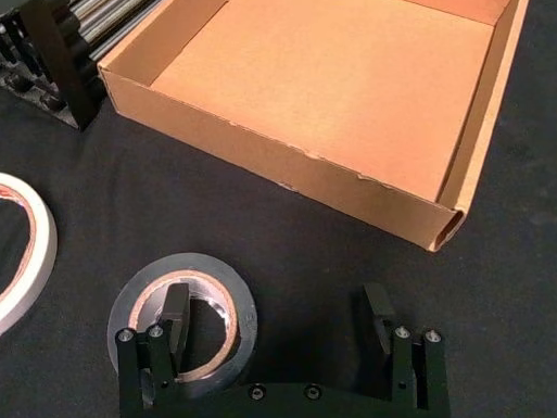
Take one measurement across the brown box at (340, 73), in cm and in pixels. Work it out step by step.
True size ≈ 20.1 cm
Opposite edges: (147, 17), (495, 118)
Size in the image = √((495 − 147)² + (118 − 17)²) = 362 px
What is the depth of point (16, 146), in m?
0.254
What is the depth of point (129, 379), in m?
0.141
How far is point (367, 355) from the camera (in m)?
0.184
